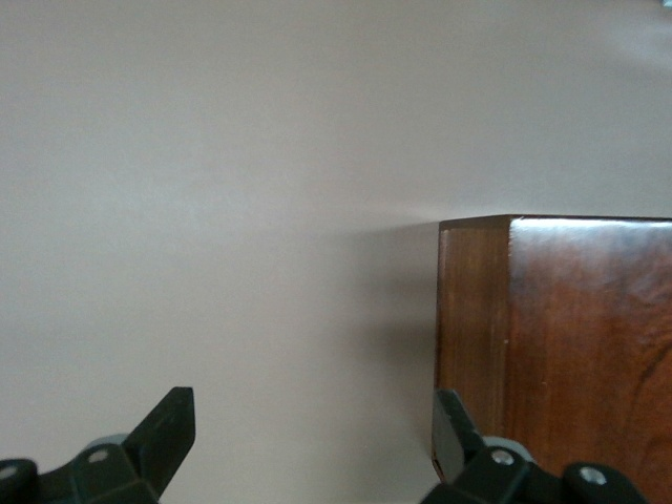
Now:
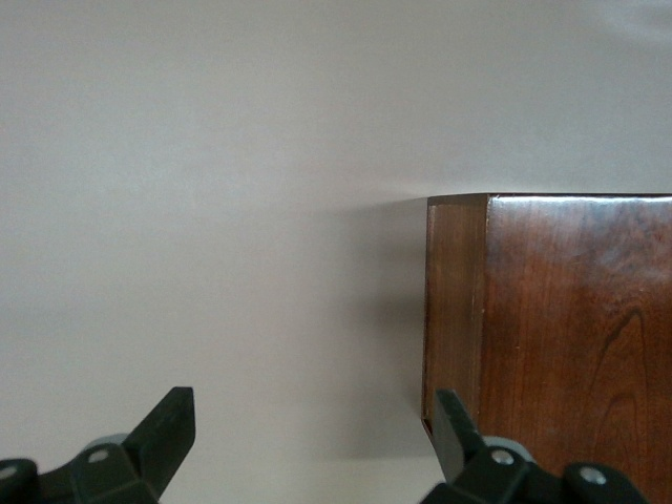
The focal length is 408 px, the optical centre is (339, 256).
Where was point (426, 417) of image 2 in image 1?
[437, 457]
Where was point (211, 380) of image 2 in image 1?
[206, 413]
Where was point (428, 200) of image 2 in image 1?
[440, 224]
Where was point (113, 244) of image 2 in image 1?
[109, 264]
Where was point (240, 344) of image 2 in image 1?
[239, 374]
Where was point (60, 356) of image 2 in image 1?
[45, 384]
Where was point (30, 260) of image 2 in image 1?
[20, 280]
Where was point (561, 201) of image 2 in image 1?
[588, 224]
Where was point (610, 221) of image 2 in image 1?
[641, 246]
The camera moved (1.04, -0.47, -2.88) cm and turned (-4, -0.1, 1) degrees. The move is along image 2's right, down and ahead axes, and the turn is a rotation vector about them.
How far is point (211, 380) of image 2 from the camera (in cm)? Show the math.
Same point in image 1: (206, 413)
Lens distortion: small
Corrected for the turn = (206, 413) rotated by (4, 0.1, -1) degrees = (212, 383)
Parallax in y = 383 − 380 = 3 px, too small to triangulate
Depth ≈ 60.6 cm
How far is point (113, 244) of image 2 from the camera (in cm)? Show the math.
Same point in image 1: (109, 264)
Lens distortion: small
Corrected for the turn = (109, 264) rotated by (4, 0.1, -1) degrees = (110, 240)
Parallax in y = 240 − 244 = -4 px, too small to triangulate
Depth ≈ 57.7 cm
